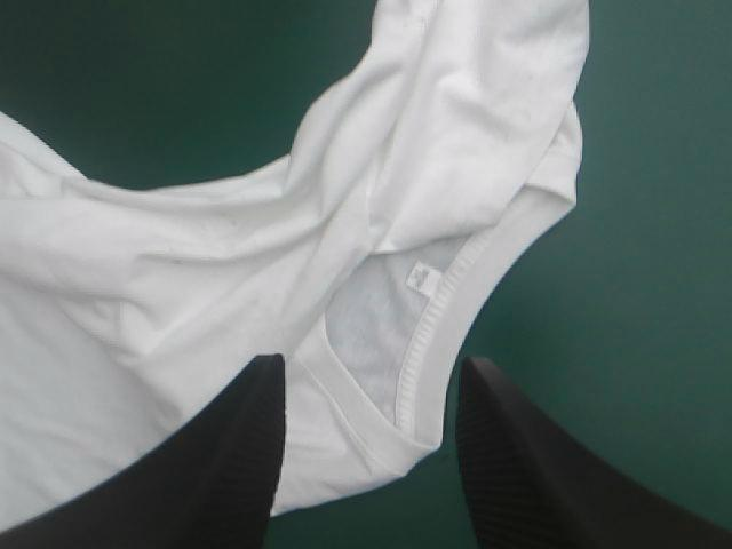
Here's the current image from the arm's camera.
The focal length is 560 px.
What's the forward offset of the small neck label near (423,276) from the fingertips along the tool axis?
18.0 centimeters
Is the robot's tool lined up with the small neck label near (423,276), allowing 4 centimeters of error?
No
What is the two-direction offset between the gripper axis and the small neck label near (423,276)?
3.1 centimeters to the right and 5.0 centimeters down
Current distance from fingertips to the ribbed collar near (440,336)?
18.6 centimeters
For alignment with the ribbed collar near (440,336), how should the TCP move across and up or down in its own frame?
3.9 centimeters to the right and 7.8 centimeters down
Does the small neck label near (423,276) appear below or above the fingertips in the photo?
Above
